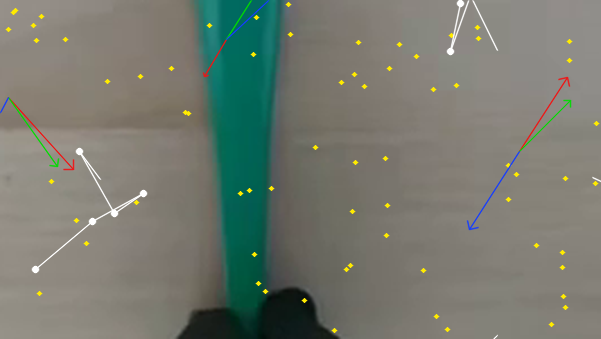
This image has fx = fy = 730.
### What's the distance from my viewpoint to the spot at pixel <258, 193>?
9.6 cm

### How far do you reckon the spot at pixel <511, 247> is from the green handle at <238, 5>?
4.9 cm

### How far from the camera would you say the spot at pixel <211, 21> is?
9.1 cm

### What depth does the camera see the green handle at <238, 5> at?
9.0 cm

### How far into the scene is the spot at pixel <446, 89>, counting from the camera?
9.8 cm

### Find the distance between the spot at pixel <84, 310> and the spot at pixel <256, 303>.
2.5 cm

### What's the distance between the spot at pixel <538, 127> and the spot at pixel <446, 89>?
1.3 cm

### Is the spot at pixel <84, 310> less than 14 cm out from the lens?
yep

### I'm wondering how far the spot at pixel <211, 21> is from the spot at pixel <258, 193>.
2.3 cm

